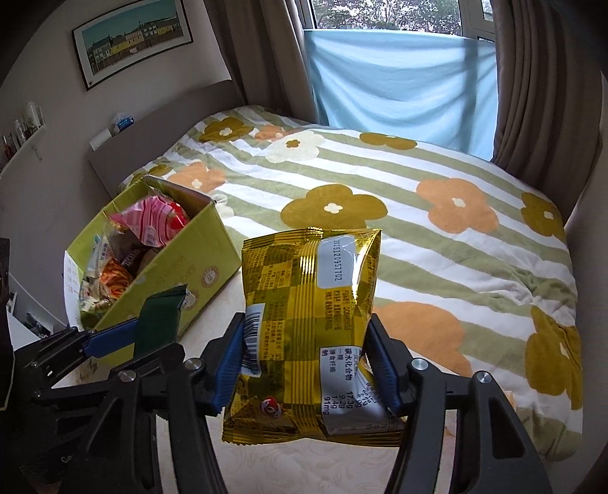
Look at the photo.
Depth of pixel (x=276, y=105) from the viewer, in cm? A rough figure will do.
132 centimetres.

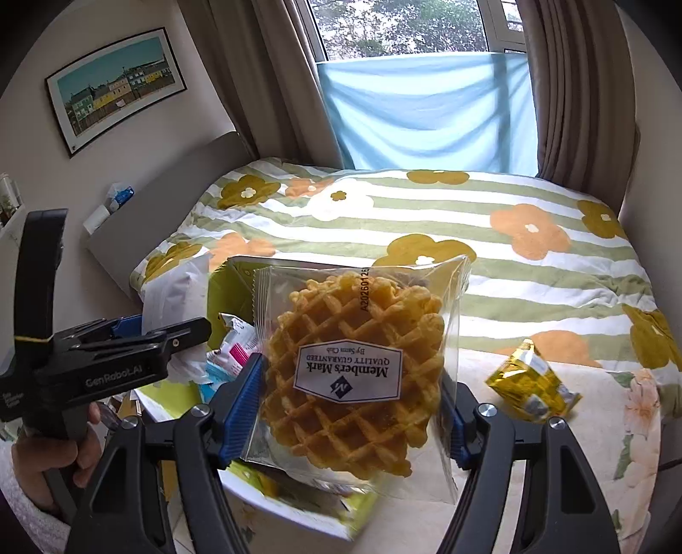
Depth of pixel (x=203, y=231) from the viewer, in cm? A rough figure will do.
96 centimetres.

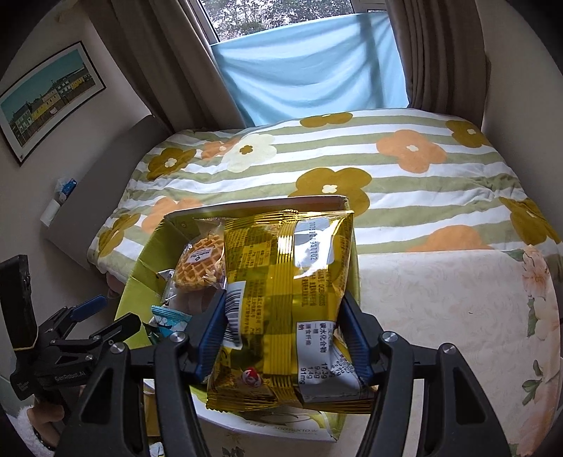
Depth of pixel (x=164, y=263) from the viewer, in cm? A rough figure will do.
34 centimetres.

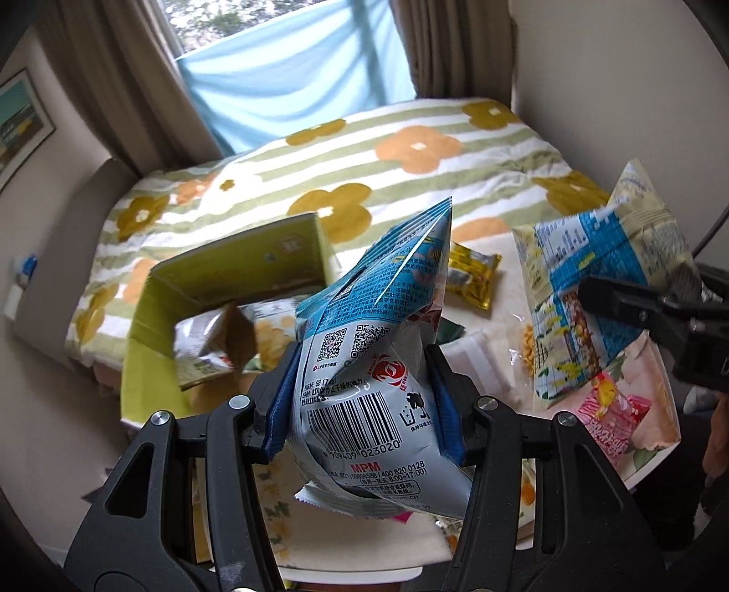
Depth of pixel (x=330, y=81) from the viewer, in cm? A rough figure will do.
112 centimetres.

